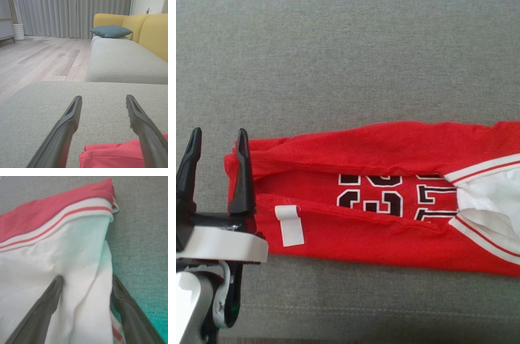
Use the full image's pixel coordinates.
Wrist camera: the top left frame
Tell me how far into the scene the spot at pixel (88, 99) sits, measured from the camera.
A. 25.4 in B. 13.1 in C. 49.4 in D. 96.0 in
B.
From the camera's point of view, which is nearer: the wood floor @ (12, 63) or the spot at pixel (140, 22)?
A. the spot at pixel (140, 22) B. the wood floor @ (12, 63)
A.
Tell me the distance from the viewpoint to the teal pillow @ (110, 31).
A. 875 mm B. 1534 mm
B.
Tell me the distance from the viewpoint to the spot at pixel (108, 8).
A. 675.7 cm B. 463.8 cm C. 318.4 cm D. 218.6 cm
C.
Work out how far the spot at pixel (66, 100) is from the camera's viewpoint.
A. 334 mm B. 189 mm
A.
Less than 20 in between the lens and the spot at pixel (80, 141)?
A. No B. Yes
B.
